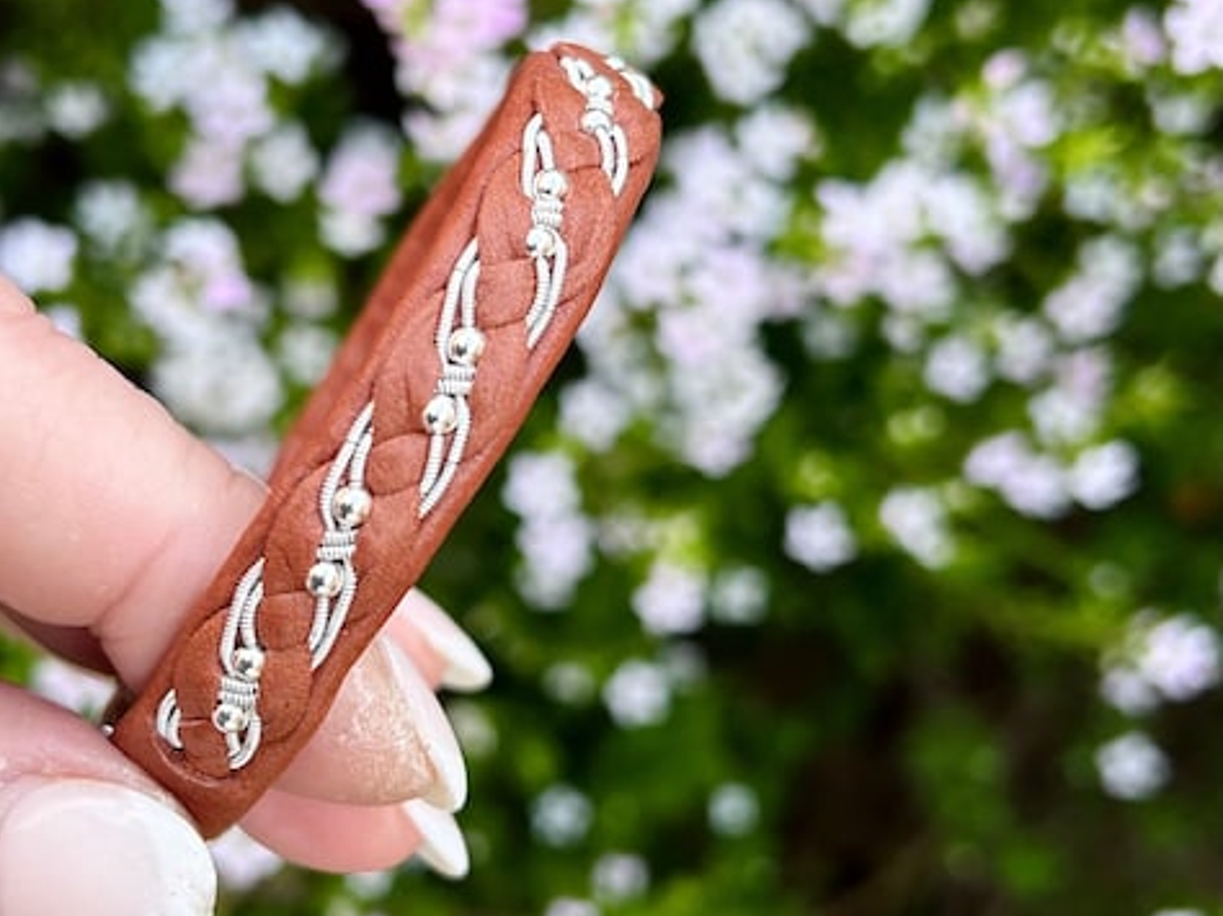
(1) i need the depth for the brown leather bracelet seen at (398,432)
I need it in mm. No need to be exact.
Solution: 179
